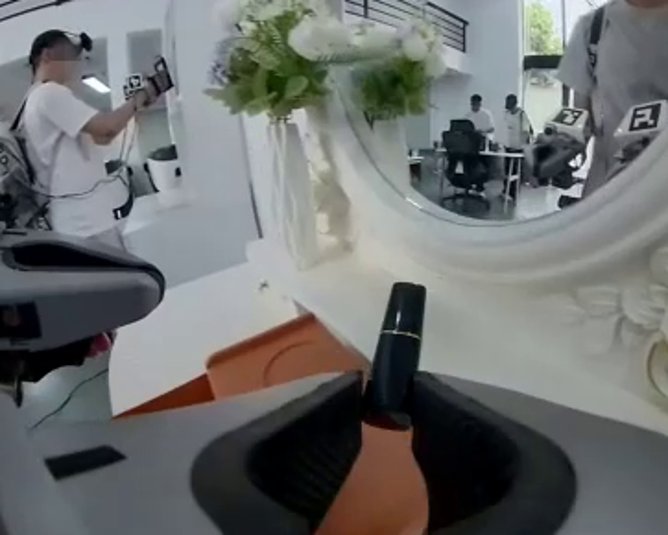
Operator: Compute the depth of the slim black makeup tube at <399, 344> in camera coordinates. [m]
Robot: 0.124 metres from the camera.
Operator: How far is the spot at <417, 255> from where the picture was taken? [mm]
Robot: 312 millimetres from the camera.
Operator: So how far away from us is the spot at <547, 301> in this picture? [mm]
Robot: 198 millimetres, roughly.
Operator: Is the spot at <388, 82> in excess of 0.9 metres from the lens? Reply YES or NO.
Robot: NO.
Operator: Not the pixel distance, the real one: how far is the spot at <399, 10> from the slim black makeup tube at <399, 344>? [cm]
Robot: Roughly 513.8 centimetres in a straight line.
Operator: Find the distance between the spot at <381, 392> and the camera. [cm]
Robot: Somewhere near 11.1 centimetres.
